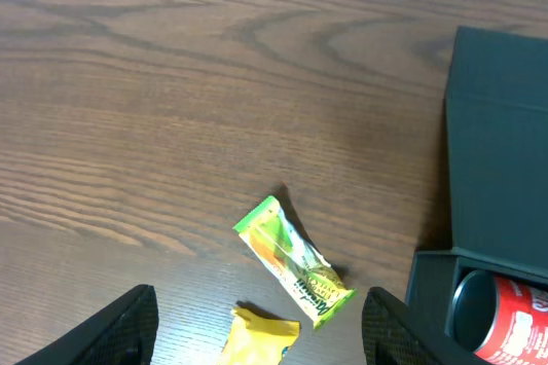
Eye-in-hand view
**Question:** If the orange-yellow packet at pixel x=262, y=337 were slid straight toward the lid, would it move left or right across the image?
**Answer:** right

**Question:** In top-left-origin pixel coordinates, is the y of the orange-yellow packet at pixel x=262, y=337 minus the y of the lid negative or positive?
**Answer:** positive

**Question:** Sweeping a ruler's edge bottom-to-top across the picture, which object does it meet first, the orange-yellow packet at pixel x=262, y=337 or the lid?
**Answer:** the orange-yellow packet

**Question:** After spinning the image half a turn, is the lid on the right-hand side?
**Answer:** no

